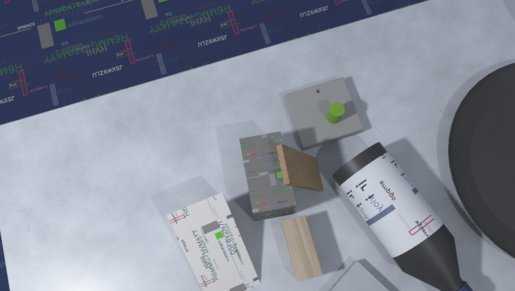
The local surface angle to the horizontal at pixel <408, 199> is 17 deg.
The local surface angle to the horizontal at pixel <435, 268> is 36 deg.
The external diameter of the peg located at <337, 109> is 1.8cm.
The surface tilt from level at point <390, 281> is 0 deg.
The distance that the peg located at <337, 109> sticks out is 2.8cm.
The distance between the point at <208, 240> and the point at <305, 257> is 10.8cm.
